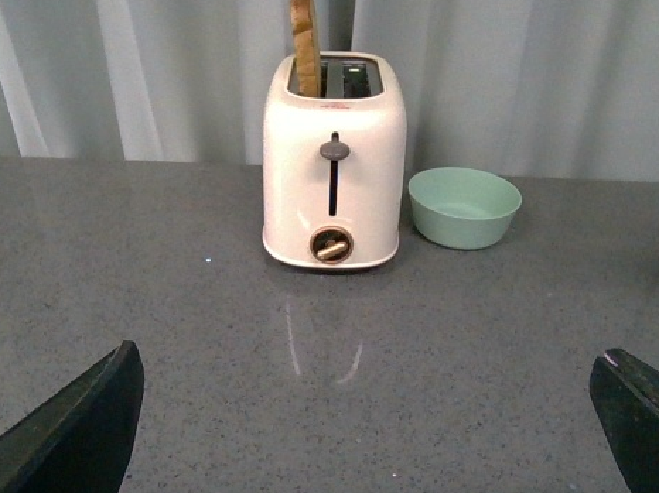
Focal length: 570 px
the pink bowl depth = not visible
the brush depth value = not in the image
the surface at (494, 51) range from camera = 67.4 centimeters
the toaster camera depth = 47.6 centimeters
